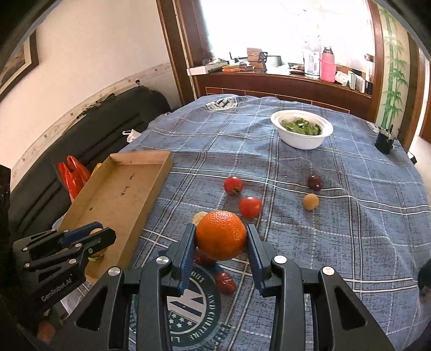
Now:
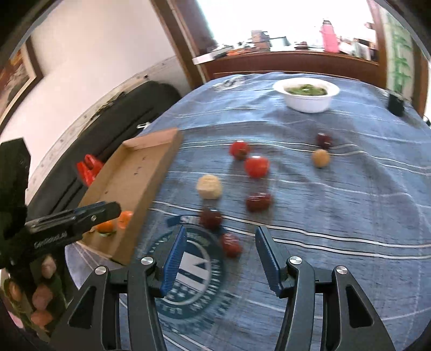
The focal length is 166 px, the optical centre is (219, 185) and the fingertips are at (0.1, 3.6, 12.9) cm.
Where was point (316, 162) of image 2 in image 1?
[305, 205]
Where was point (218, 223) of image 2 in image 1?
[212, 260]
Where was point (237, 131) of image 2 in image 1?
[230, 162]
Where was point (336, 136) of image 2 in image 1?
[325, 178]
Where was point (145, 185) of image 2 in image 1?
[134, 210]
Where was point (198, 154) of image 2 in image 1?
[189, 182]
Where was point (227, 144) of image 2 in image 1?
[219, 176]
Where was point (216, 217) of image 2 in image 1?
[210, 255]
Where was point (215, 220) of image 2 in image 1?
[209, 257]
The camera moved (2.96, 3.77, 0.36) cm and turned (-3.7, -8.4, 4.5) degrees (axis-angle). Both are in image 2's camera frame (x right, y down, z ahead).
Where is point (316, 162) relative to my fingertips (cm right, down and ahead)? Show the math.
In image 1: (305, 205)
Lens distortion: too large to triangulate
Estimated depth ≈ 20.5 cm
Right of the camera ≈ 13.7 cm
Down from the camera ≈ -3.2 cm
From the fingertips = (right, down, depth) - fingertips = (13.7, -3.2, 20.5) - (0.1, 3.6, 12.9) = (13.6, -6.8, 7.6) cm
Between the fingers? no
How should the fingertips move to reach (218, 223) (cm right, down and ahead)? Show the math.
In image 1: (212, 260)
Lens distortion: too large to triangulate
Estimated depth ≈ 19.4 cm
Right of the camera = (x - centre x) × depth / focal length = (218 - 219) × 19.4 / 166 = -0.1 cm
Down from the camera = (y - centre y) × depth / focal length = (223 - 185) × 19.4 / 166 = 4.4 cm
From the fingertips = (right, down, depth) - fingertips = (-0.1, 4.4, 19.4) - (0.1, 3.6, 12.9) = (-0.2, 0.8, 6.5) cm
Between the fingers? no
